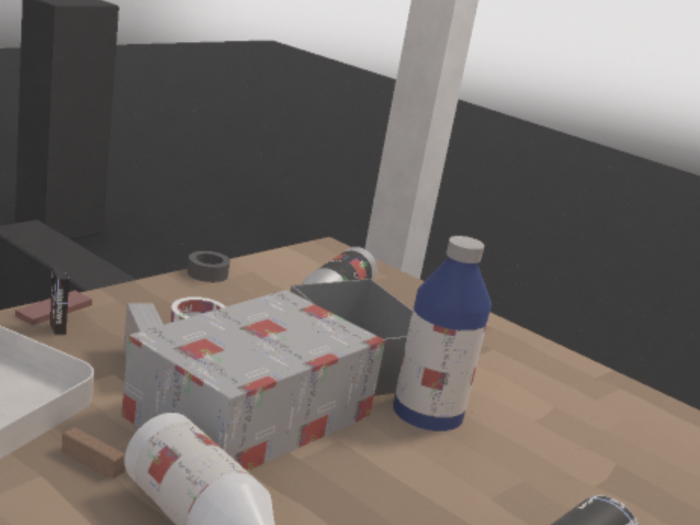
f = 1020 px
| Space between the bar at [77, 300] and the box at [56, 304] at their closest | 0.8 centimeters |
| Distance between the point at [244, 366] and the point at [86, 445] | 13.7 centimeters |
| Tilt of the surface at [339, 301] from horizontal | 90 degrees |
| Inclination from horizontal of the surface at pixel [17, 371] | 0 degrees |
